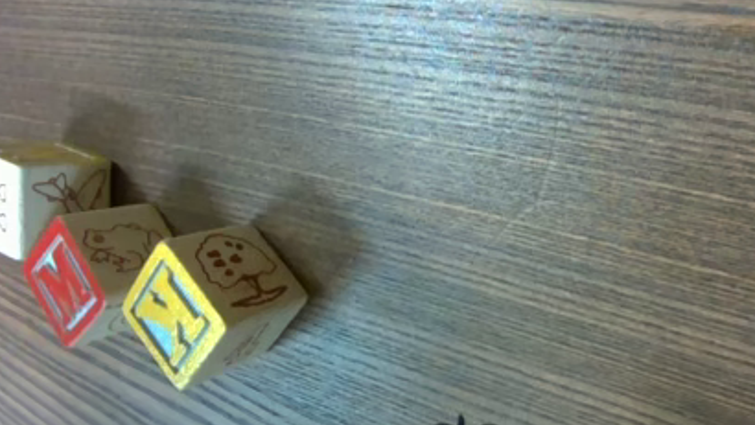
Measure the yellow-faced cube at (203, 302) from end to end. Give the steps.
Real span ≈ 4.1 cm
Edges: (146, 345), (274, 251)
Span in pixels = sqrt((274 - 146)^2 + (345 - 251)^2) = 159 px
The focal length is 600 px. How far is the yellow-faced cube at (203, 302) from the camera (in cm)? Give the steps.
Distance from the camera = focal length * real span / span in pixels = 600 * 4.1 / 159 = 15.5 cm
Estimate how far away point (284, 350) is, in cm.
17.7
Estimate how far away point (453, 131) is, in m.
0.141
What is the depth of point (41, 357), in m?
0.239
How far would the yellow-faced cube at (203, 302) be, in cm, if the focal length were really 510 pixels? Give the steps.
Distance from the camera = focal length * real span / span in pixels = 510 * 4.1 / 159 = 13.2 cm
